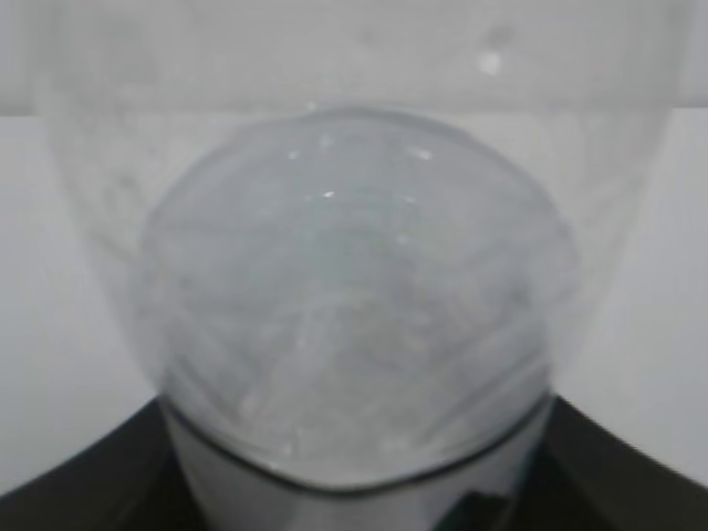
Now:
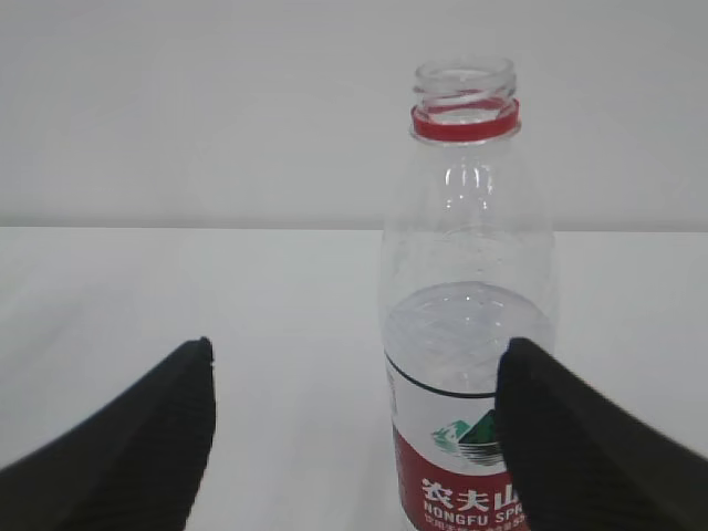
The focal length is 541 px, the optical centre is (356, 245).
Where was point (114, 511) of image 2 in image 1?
on the gripper
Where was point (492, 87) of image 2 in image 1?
out of view
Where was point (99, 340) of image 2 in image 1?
out of view
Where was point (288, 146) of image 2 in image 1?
out of view
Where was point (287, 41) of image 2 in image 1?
out of view
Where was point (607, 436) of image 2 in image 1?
on the gripper
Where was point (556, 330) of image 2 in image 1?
[466, 243]
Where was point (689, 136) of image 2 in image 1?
out of view
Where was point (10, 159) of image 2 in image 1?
out of view
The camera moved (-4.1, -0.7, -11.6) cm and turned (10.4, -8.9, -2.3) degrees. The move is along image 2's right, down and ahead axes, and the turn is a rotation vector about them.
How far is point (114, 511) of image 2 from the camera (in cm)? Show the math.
In image 1: it moves with the camera, so can't triangulate
Estimated depth ≈ 7.4 cm
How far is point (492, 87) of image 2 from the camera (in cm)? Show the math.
In image 1: out of view, so can't triangulate
Estimated depth ≈ 15.5 cm
